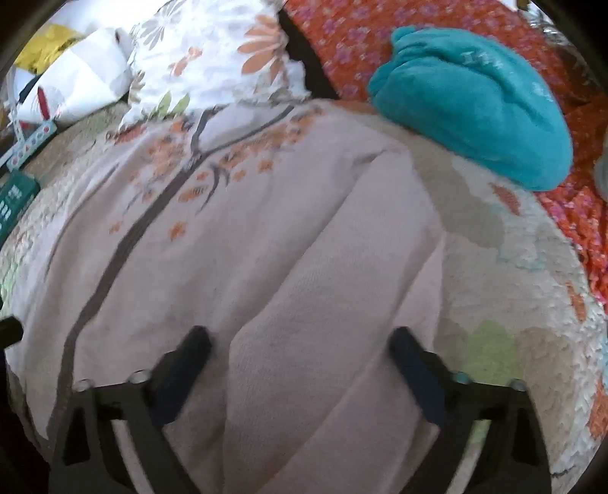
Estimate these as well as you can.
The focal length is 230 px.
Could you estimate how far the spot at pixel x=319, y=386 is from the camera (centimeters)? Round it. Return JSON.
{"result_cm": 10}
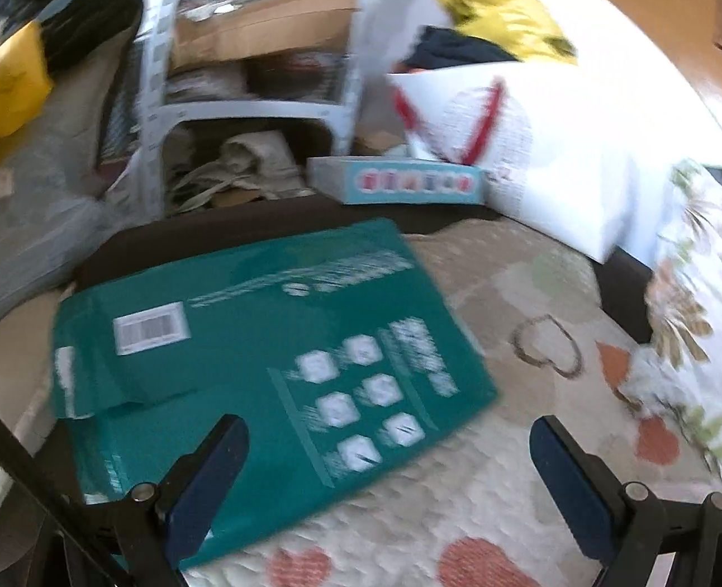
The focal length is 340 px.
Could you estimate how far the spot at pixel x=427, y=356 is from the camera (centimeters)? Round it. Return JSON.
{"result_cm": 27}
